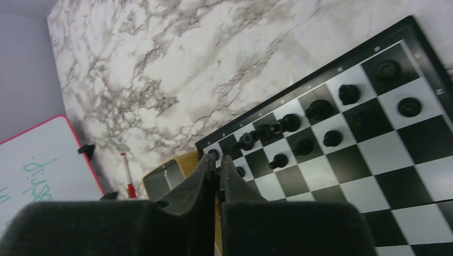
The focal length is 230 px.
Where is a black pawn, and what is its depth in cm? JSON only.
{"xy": [280, 159], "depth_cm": 25.6}
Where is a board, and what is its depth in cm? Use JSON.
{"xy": [380, 169], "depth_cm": 20.3}
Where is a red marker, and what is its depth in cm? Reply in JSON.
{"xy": [131, 189], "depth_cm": 52.0}
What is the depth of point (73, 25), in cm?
58.6
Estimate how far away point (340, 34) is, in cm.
22.0
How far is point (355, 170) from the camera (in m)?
0.22
